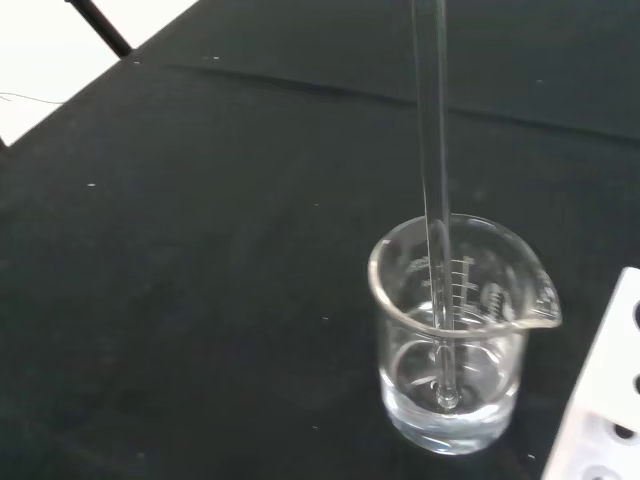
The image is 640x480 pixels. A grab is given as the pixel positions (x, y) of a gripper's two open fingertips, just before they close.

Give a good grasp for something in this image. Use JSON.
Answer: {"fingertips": [[355, 305], [568, 326]]}

